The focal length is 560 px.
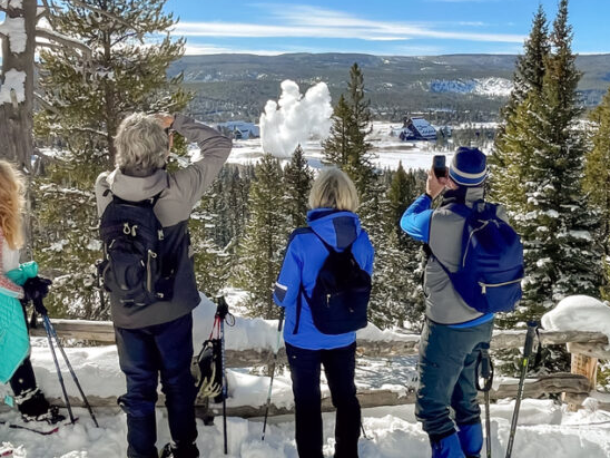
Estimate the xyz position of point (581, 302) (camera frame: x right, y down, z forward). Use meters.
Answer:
(3.19, 0.82, 6.59)

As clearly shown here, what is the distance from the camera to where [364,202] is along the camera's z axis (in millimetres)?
27390

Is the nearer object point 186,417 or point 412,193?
point 186,417

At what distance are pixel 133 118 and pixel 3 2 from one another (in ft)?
13.0

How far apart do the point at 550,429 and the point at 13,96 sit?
21.9 ft

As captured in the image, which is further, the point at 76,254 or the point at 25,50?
the point at 76,254

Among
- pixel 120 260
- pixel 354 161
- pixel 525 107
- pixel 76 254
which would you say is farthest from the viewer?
pixel 354 161

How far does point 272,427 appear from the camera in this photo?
205 inches

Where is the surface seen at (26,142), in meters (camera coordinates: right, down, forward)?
(-3.46, -1.10, 6.86)

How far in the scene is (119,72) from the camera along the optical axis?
13.6 metres

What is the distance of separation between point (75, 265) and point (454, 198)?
12.4m

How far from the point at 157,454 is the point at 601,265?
63.4 feet

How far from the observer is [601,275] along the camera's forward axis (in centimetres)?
2054

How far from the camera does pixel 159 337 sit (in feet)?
13.2

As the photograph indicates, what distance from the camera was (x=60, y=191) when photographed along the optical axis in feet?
44.9

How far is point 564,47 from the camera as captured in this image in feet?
75.9

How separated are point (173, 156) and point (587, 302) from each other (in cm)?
1084

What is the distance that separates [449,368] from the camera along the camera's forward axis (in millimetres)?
4095

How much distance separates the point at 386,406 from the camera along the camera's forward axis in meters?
5.81

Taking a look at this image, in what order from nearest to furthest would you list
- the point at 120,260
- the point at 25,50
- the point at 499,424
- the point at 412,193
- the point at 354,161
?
the point at 120,260 → the point at 499,424 → the point at 25,50 → the point at 354,161 → the point at 412,193

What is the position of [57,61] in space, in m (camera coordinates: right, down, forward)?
(-6.02, -4.08, 13.23)

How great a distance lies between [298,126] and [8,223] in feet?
138
